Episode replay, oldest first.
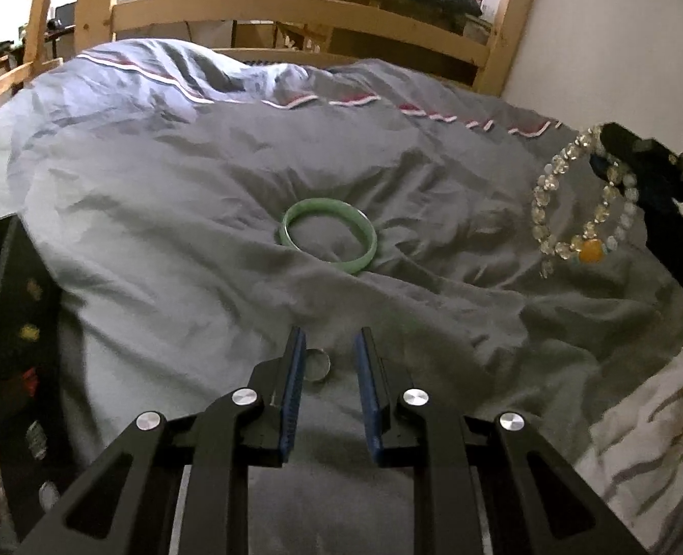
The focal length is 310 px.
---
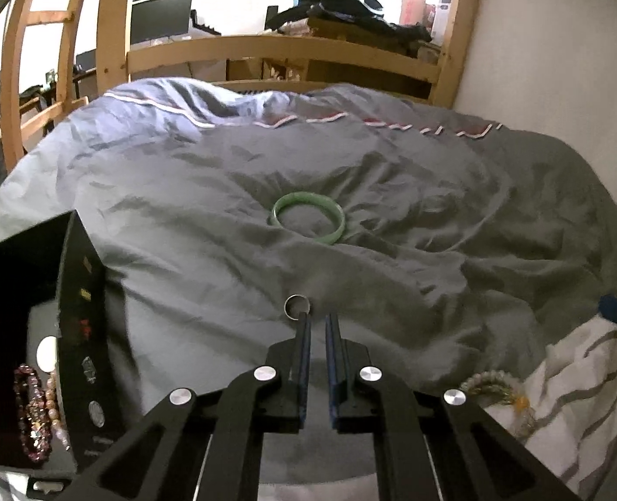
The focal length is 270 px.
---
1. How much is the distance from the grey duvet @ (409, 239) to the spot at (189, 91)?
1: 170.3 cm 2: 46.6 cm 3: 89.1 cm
2
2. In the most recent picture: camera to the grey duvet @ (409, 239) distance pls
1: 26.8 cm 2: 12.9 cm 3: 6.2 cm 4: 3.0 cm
1
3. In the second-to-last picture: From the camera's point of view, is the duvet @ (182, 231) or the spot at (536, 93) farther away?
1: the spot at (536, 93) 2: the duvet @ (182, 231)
1
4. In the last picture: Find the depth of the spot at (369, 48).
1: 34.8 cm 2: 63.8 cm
2
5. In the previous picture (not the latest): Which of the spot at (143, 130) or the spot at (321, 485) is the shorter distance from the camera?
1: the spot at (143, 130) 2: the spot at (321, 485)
2
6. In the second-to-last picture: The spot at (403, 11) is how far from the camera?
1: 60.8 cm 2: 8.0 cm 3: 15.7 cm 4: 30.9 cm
1
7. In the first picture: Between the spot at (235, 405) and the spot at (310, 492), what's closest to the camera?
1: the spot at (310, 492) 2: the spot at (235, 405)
2
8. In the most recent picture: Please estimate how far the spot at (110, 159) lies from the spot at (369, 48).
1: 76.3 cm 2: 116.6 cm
1
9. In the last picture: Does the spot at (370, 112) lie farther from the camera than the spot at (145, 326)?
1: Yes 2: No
1
